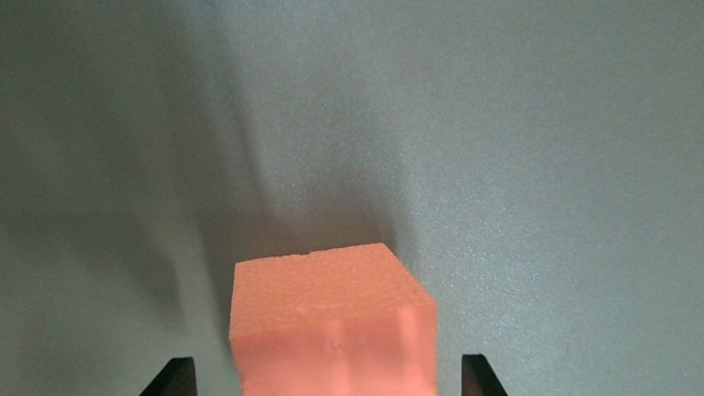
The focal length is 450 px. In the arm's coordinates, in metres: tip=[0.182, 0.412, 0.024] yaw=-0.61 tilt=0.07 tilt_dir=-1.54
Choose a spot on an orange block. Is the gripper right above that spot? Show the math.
Orange block: at (335, 326)
Where the gripper would land: (329, 361)
Error right in the image ≈ 0.003 m
Error up in the image ≈ 0.030 m
Image right, in the arm's axes = (cos(yaw), sin(yaw)) = (cos(-0.61), sin(-0.61)) = (0.820, -0.573)
Image up, in the arm's axes = (-sin(yaw), cos(yaw)) = (0.573, 0.820)
Move = error right × image right + error up × image up = 0.003 × (0.820, -0.573) + 0.030 × (0.573, 0.820) = (0.020, 0.023) m
New position = tip + move = (0.182, 0.412) + (0.020, 0.023) = (0.202, 0.435) m
Distance to move = √(0.020² + 0.023²) = 0.030 m
Lined up (within 0.02 m)? 0.030 ≥ 0.02, so no
